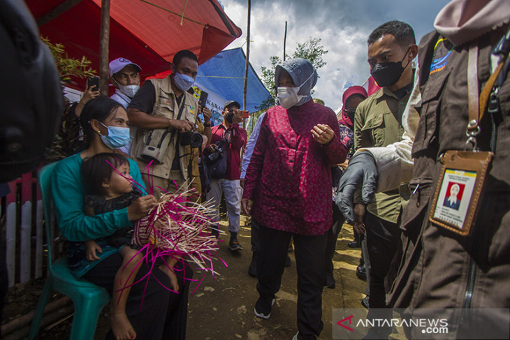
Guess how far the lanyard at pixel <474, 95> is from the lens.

About 47.1 cm

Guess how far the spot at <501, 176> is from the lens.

About 43.4 cm

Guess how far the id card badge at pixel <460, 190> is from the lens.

About 46.6 cm

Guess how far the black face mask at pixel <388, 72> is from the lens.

About 95.7 cm

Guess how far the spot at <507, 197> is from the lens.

About 43.2 cm

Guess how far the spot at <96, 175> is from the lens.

About 76.5 cm

